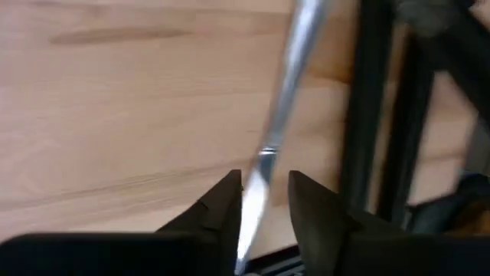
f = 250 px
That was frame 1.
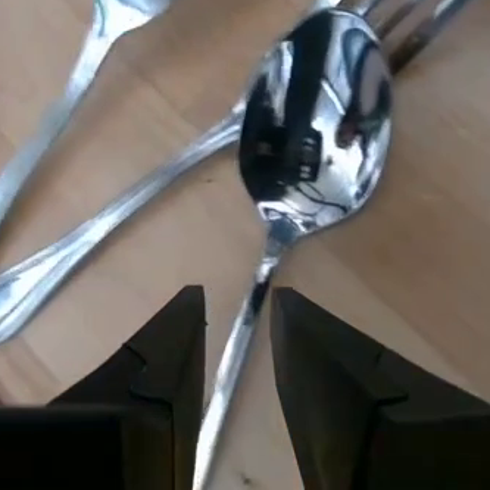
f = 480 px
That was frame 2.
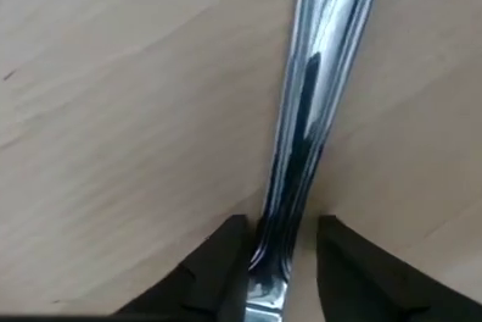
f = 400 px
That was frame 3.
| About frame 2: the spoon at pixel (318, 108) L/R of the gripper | right |
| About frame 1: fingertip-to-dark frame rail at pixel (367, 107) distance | 122 mm |
